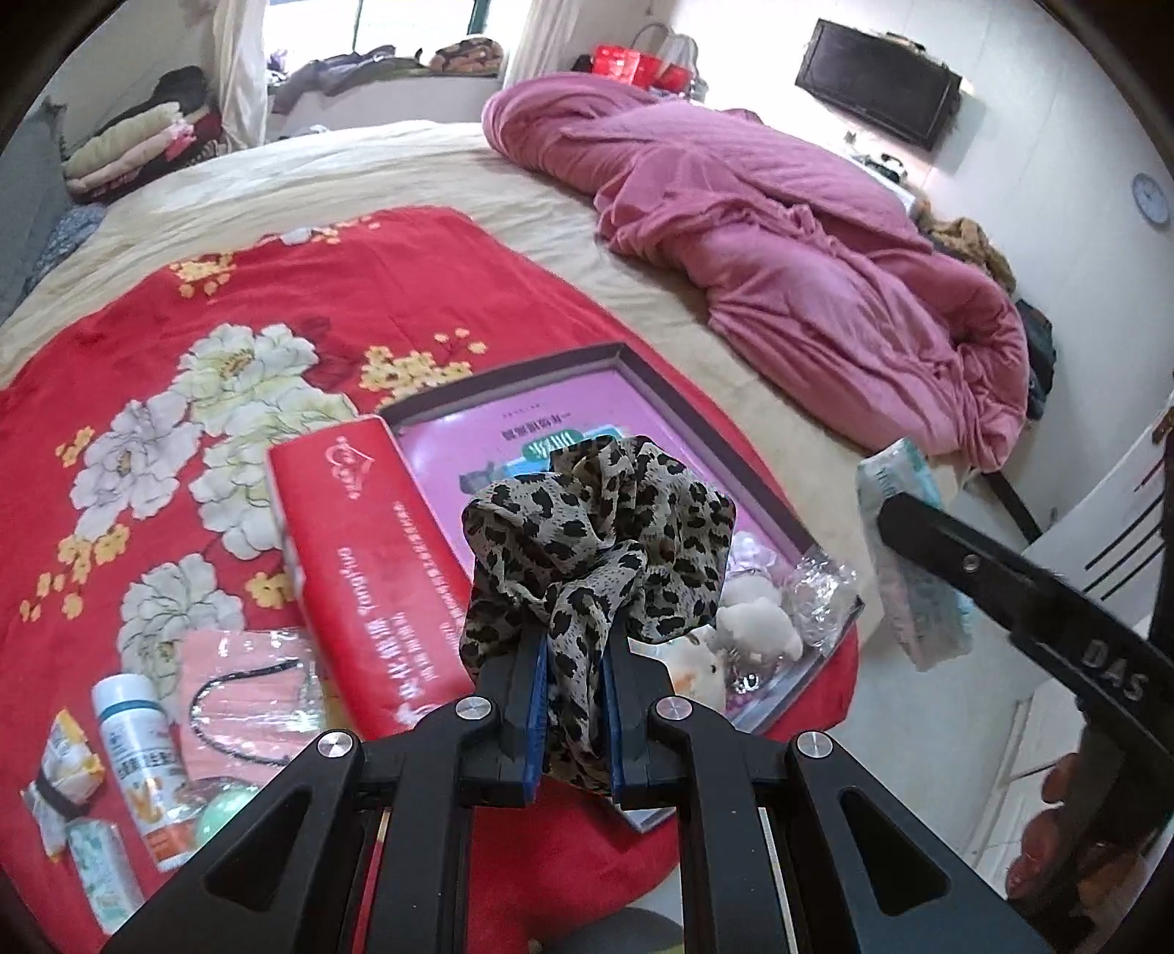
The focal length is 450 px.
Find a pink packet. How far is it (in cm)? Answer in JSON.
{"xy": [243, 698], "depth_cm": 17.2}
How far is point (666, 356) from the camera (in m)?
0.45
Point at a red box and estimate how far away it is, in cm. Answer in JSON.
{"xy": [367, 573], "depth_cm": 16.7}
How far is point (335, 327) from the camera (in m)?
0.37
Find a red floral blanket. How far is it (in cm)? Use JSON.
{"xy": [221, 352], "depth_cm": 31.8}
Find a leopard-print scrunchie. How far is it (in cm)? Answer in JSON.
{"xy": [599, 528], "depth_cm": 11.4}
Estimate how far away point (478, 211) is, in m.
0.61
